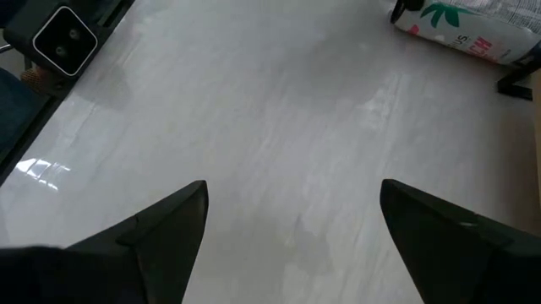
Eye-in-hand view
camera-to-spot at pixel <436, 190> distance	230 millimeters
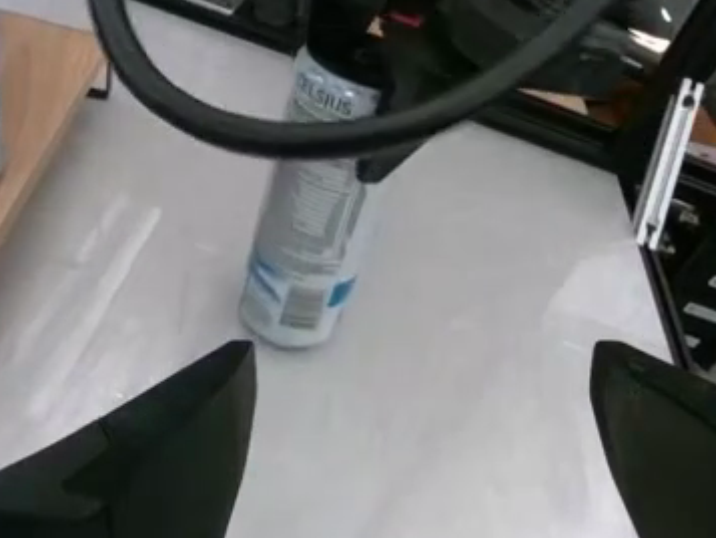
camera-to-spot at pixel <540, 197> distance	543 millimeters
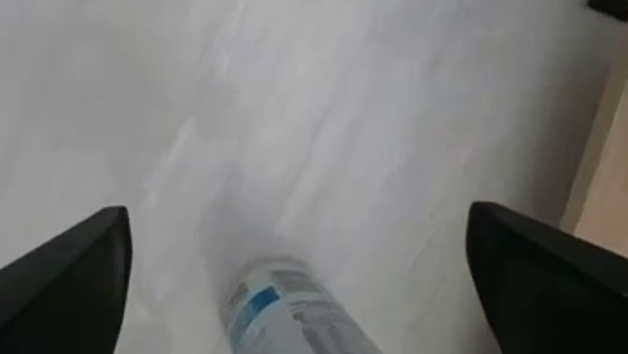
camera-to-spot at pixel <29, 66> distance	254 millimeters
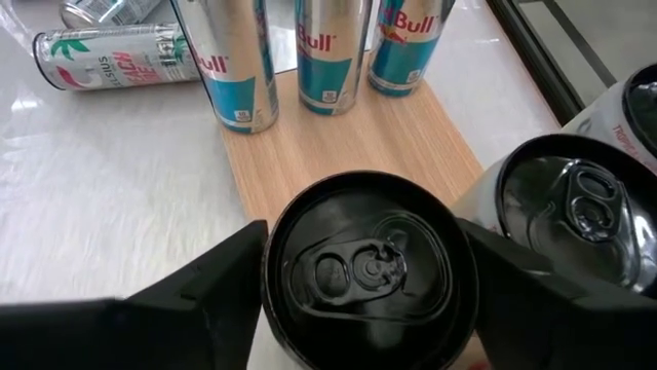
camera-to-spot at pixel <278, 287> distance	89 millimeters
